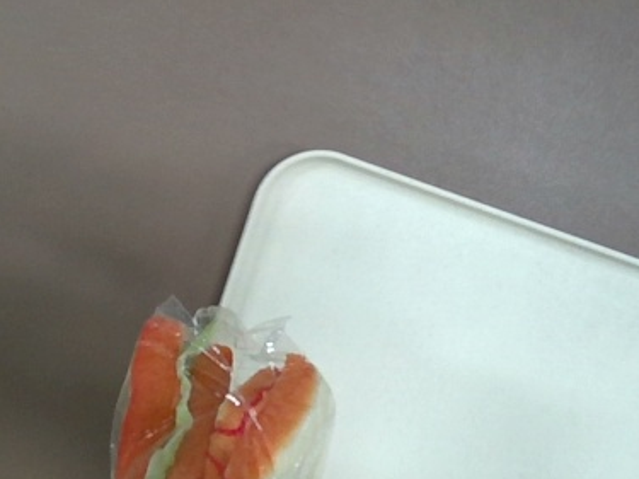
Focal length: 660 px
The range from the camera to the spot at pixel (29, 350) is 35.7 centimetres.
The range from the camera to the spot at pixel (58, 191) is 34.7 centimetres.
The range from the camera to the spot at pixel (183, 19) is 33.8 centimetres.
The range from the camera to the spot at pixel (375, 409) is 35.6 centimetres.
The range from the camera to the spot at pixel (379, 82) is 34.0 centimetres.
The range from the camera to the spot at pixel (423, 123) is 34.2 centimetres.
